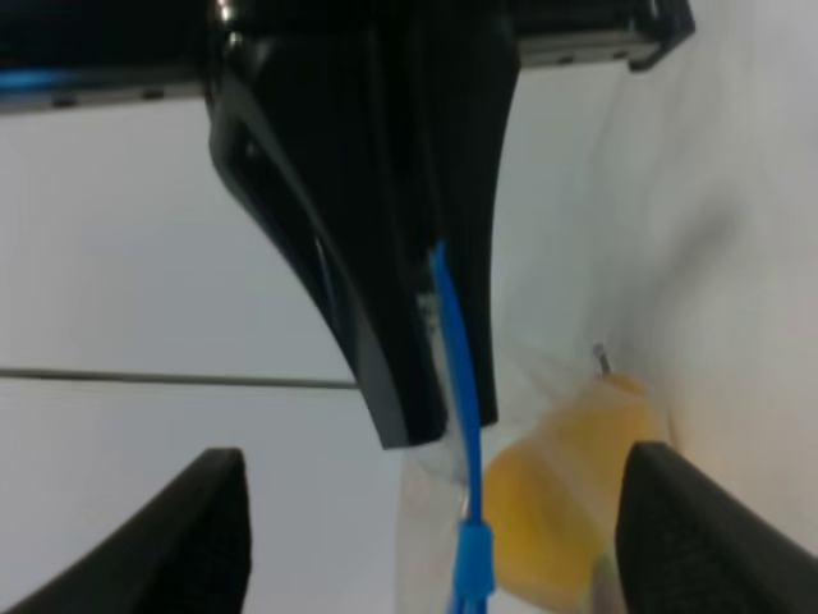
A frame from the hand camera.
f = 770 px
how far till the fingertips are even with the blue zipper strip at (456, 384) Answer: Looks like 2.3cm.
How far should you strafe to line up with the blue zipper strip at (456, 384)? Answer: Approximately 0.4cm right.
